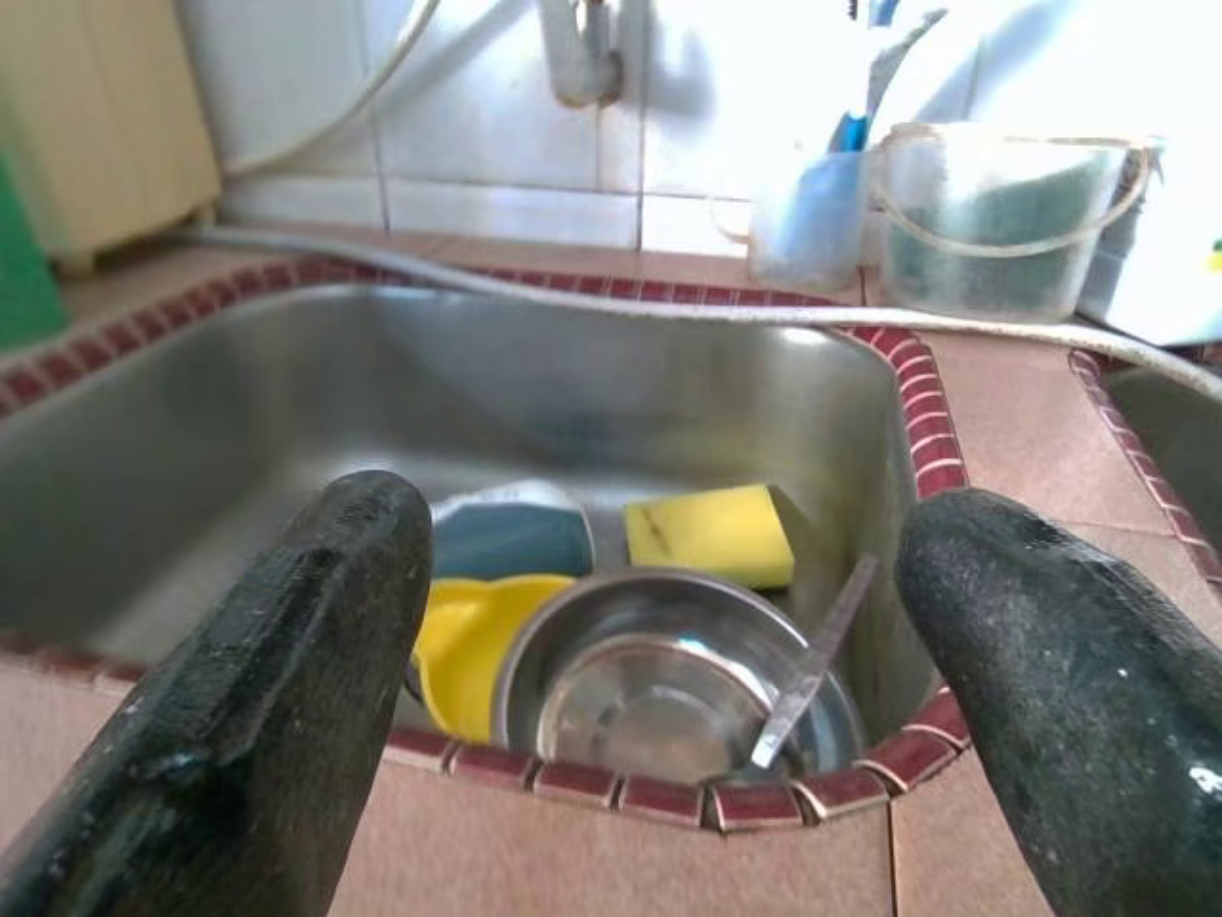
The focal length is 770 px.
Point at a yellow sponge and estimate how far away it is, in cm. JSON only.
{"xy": [711, 537], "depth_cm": 44.6}
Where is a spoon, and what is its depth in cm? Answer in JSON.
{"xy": [812, 660], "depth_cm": 31.7}
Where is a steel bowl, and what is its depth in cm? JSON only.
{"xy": [669, 690], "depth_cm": 32.8}
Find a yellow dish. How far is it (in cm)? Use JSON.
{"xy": [468, 640], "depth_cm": 35.8}
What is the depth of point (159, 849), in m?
0.05
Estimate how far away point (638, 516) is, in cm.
46.9
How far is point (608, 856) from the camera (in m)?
0.15
